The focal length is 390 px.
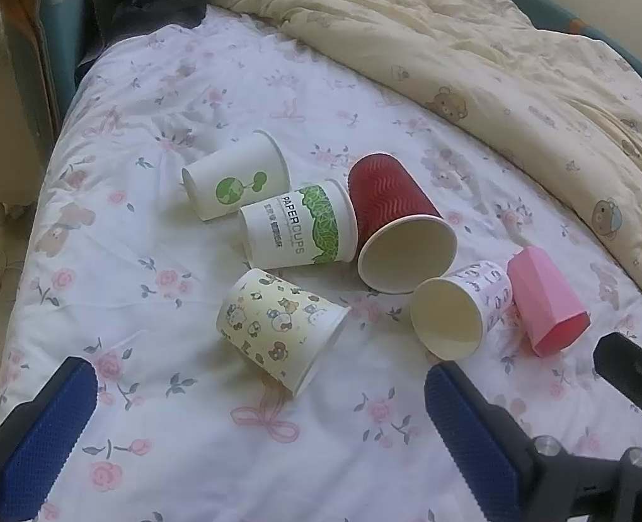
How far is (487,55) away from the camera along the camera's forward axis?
72.5 centimetres

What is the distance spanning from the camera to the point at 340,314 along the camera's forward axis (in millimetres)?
237

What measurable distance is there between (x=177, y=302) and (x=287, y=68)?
44.6 centimetres

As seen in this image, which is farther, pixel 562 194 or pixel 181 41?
pixel 181 41

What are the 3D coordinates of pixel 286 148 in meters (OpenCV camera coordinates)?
(-0.039, -0.133, 0.444)

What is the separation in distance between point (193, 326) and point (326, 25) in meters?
0.594

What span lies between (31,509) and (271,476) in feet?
0.615

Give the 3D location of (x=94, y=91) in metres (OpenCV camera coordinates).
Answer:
(-0.290, -0.225, 0.410)

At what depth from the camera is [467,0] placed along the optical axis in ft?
2.975

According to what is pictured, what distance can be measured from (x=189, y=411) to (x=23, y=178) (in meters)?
0.820

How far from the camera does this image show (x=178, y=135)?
421 millimetres

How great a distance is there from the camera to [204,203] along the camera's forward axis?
1.040ft

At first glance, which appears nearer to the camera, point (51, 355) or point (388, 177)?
point (51, 355)

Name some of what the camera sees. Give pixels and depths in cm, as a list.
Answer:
- white floral cotton sheet [257, 478]: 21.6 cm
- green tree logo [235, 185]: 32.0 cm

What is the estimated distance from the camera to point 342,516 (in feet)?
0.693

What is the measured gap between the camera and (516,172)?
506 mm

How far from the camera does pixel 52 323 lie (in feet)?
0.748
